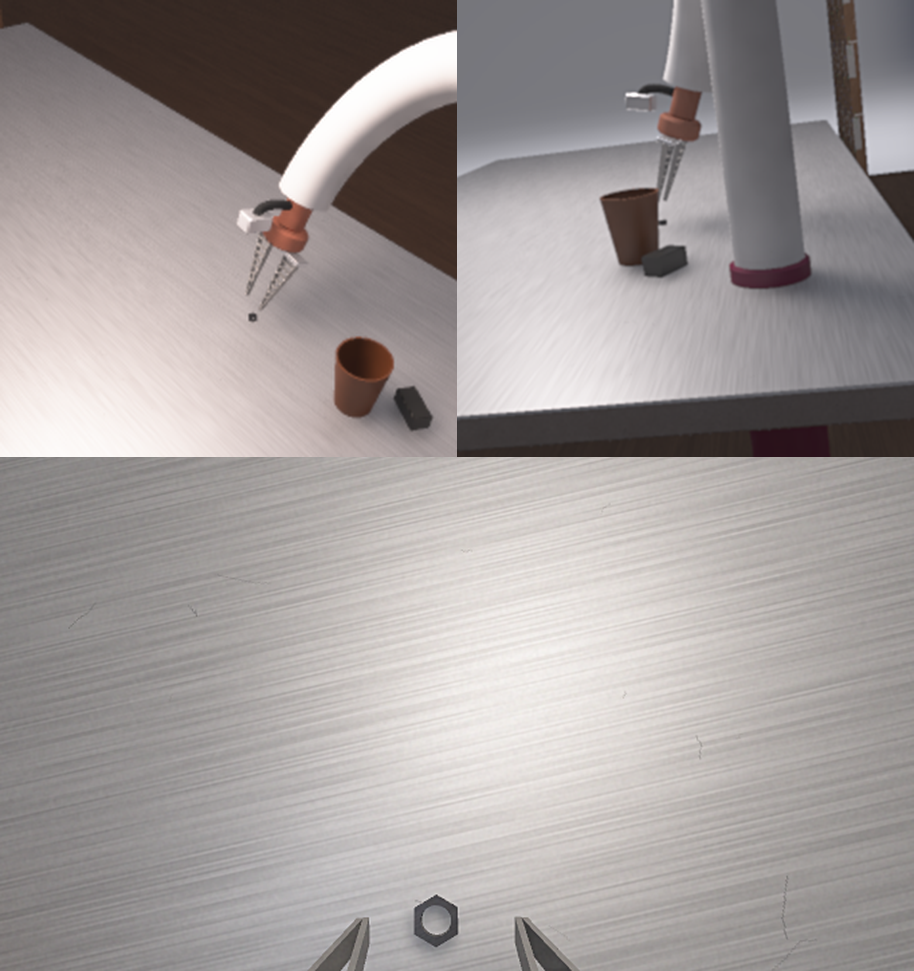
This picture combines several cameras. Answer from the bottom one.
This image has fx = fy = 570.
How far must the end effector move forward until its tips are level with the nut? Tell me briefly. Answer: 24 mm or so.
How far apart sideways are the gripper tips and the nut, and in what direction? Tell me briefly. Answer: It comes to 3 mm to the left.
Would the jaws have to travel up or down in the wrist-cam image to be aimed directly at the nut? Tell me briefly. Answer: Move the hand down.
